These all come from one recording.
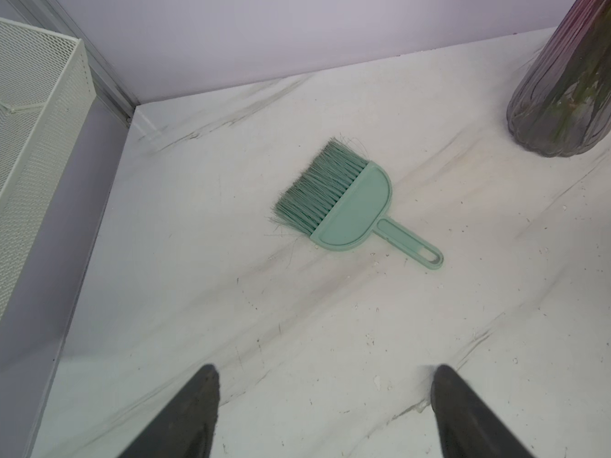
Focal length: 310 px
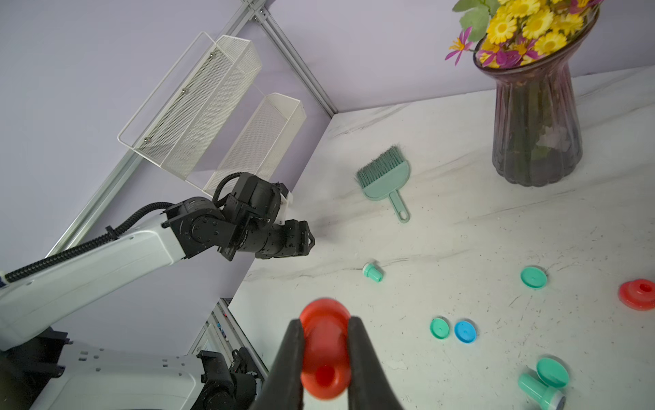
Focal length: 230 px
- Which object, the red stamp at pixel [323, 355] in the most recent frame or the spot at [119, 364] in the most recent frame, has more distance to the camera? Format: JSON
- {"value": "spot at [119, 364] in the most recent frame"}
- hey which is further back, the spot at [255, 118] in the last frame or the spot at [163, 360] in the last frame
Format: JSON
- {"value": "spot at [255, 118] in the last frame"}
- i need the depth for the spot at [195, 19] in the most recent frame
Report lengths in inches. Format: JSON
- {"value_in": 22.5}
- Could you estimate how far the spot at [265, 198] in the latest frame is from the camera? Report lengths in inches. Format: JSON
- {"value_in": 14.9}
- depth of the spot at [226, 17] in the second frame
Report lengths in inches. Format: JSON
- {"value_in": 24.1}
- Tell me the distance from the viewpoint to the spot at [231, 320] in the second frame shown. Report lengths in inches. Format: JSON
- {"value_in": 25.9}
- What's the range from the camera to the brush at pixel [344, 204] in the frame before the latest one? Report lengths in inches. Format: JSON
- {"value_in": 14.2}
